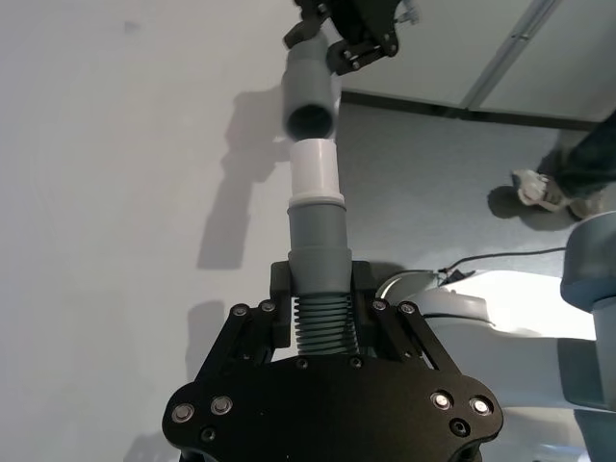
Q1. What's the camera's distance to the hollow cuff at pixel 312,91? Answer in inches.
A1. 8.0

Q2. How far is the spot at 549,260 located from the hollow cuff at pixel 312,91? Answer in inches.
A2. 49.5

Q3. How much distance separates the camera from the spot at 411,393? Answer in inches.
A3. 4.4

